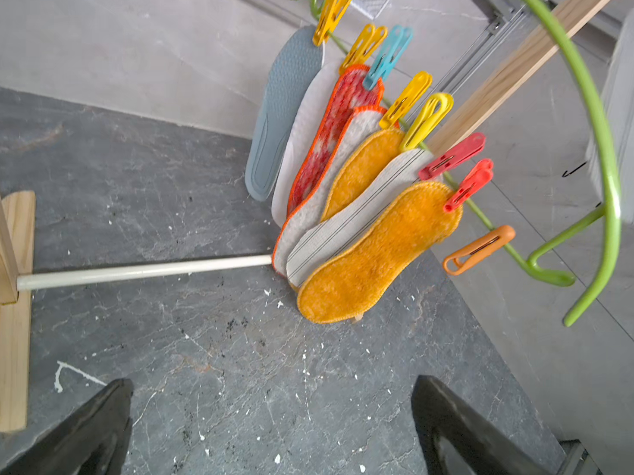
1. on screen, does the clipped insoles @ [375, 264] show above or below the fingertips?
above
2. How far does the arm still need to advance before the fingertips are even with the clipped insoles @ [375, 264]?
approx. 0.21 m
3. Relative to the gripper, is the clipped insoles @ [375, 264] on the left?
no
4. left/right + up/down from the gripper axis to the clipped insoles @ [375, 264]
right 0.11 m / down 0.08 m
